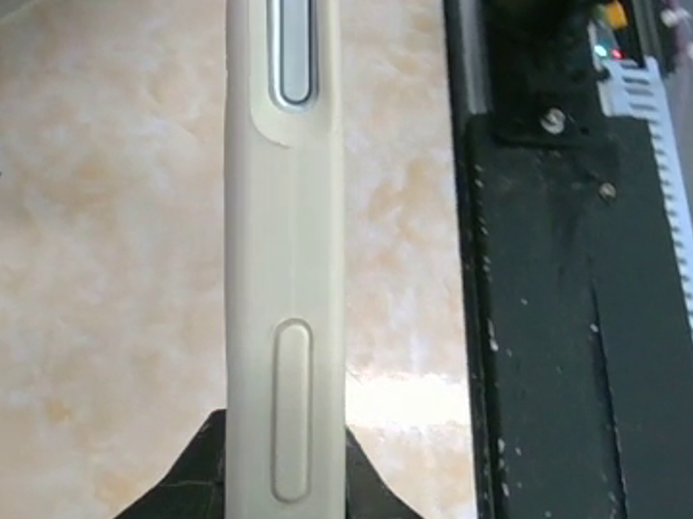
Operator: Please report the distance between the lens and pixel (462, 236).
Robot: 490 mm
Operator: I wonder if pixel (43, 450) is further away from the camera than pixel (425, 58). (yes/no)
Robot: no
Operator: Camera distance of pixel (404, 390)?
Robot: 434 mm
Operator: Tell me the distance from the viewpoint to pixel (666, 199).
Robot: 516 mm
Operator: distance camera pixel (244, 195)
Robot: 87 mm
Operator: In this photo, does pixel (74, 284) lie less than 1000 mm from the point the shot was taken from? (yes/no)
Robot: yes
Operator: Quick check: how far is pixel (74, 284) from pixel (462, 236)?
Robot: 219 mm
